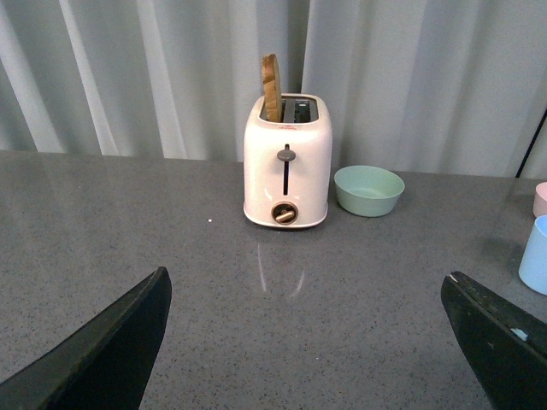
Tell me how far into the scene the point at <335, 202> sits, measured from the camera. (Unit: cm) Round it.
63
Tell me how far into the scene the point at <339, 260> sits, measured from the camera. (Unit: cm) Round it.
48
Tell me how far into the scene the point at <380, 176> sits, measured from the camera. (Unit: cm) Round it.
65
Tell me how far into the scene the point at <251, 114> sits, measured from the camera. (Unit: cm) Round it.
52
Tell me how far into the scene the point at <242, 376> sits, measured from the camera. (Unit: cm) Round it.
33
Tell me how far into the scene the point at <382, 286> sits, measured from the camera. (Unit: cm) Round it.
44
